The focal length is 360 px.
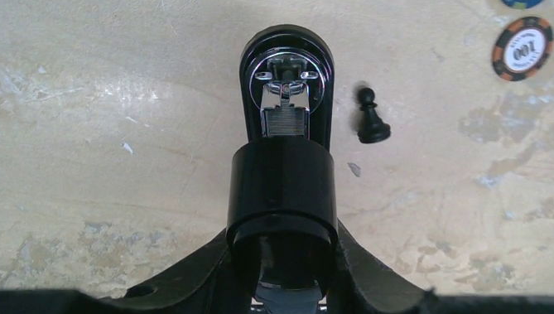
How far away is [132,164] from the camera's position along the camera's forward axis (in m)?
0.23

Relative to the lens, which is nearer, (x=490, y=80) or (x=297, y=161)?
(x=297, y=161)

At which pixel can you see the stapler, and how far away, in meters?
(286, 83), 0.129 meters

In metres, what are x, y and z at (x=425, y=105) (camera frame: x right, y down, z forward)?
(0.098, -0.034, 0.226)

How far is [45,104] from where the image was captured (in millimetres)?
209

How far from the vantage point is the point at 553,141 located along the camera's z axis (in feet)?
0.81

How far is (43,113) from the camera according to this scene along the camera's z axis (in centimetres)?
21.1

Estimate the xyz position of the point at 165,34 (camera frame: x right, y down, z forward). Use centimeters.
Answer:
(-5.9, -6.5, 19.5)

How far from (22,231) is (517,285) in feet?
1.39

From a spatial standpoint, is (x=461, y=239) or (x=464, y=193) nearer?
(x=464, y=193)

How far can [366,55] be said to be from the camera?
0.21 m

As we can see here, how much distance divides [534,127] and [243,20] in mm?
216

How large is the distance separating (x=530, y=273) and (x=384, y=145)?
22.9 centimetres

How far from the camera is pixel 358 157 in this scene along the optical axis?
241 millimetres

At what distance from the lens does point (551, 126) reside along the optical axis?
0.24m

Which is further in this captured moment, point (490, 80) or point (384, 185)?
point (384, 185)

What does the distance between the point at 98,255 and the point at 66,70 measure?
13.4cm

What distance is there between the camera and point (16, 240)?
9.93 inches
